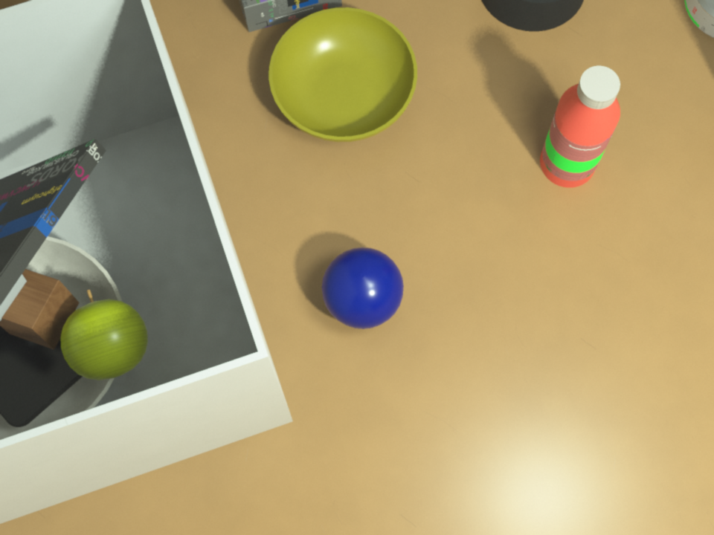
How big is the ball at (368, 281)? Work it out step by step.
True size ≈ 6.5 cm
Edge pixels: (334, 316), (391, 259)
Apparent size = √((391 - 334)² + (316 - 259)²) = 81 px
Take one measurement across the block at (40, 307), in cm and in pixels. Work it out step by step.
True size ≈ 5.4 cm
Edge pixels: (26, 339), (55, 278)
Apparent size = √((55 - 26)² + (339 - 278)²) = 68 px
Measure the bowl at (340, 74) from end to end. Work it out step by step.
True size ≈ 12.9 cm
Edge pixels: (269, 74), (416, 74)
Apparent size = 416 - 269 = 147 px
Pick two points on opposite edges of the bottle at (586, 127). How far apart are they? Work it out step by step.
True size ≈ 4.7 cm
Edge pixels: (555, 114), (610, 138)
Apparent size = √((610 - 555)² + (138 - 114)²) = 60 px
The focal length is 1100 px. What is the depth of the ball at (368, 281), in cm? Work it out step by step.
Distance from the camera = focal length · true size / apparent size = 1100 · 6.5 / 81 = 88.3 cm
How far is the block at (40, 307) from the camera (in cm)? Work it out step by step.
Distance from the camera = focal length · true size / apparent size = 1100 · 5.4 / 68 = 87.4 cm
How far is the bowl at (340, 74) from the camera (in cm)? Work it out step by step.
Distance from the camera = focal length · true size / apparent size = 1100 · 12.9 / 147 = 96.5 cm
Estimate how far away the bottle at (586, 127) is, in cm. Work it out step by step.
Distance from the camera = focal length · true size / apparent size = 1100 · 4.7 / 60 = 86.2 cm
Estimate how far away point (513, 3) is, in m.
0.970
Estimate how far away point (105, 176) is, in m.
0.961
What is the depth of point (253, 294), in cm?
92.8
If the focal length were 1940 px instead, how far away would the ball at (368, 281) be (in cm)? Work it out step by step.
Distance from the camera = focal length · true size / apparent size = 1940 · 6.5 / 81 = 155.7 cm
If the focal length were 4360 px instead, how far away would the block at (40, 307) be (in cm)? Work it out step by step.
Distance from the camera = focal length · true size / apparent size = 4360 · 5.4 / 68 = 346.2 cm
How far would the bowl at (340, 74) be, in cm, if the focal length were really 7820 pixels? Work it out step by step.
Distance from the camera = focal length · true size / apparent size = 7820 · 12.9 / 147 = 686.2 cm
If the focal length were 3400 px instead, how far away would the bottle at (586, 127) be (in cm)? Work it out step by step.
Distance from the camera = focal length · true size / apparent size = 3400 · 4.7 / 60 = 266.3 cm
